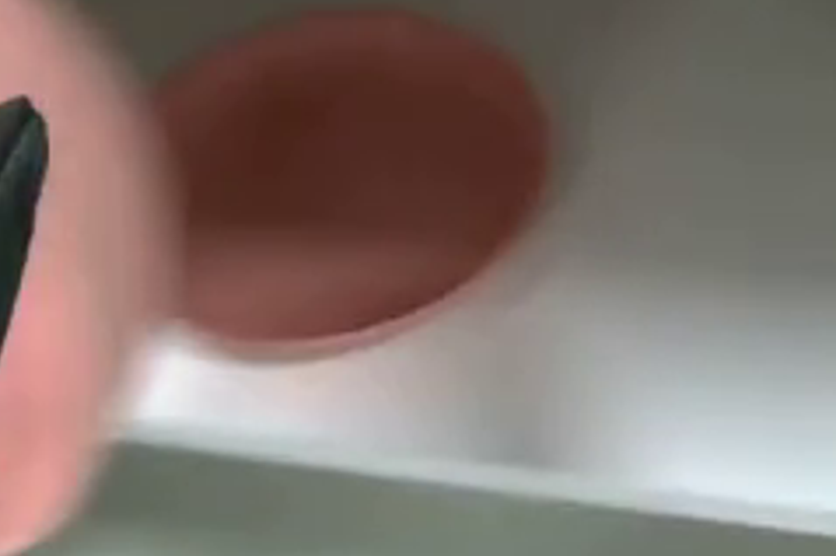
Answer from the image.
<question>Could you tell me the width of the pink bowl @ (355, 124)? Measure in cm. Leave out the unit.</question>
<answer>13.1</answer>
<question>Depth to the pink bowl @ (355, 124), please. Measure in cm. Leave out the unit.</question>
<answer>42.9</answer>
